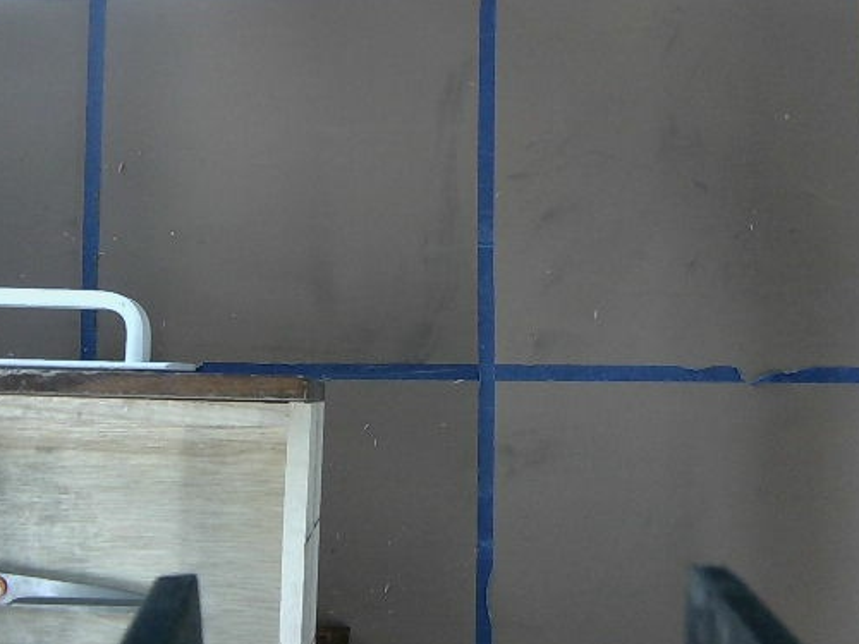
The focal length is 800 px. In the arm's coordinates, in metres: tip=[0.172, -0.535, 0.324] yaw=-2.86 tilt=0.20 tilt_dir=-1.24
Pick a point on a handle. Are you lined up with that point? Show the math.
Handle: pixel (48, 299)
Going straight down, the gripper lands at: (410, 447)
Gap right in the picture ≈ -0.154 m
Gap up in the picture ≈ 0.079 m
Picture right, in the arm's axes = (cos(yaw), sin(yaw)) = (cos(-2.86), sin(-2.86)) = (-0.961, -0.278)
Picture up, in the arm's axes = (-sin(yaw), cos(yaw)) = (0.278, -0.961)
Move = gap right · picture right + gap up · picture up = -0.154 · (-0.961, -0.278) + 0.079 · (0.278, -0.961) = (0.170, -0.033) m
Target = tip + move = (0.172, -0.535) + (0.170, -0.033) = (0.342, -0.568) m
Distance to move = √(0.170² + (-0.033)²) = 0.173 m
Lined up (within 0.02 m)? 0.173 ≥ 0.02, so no
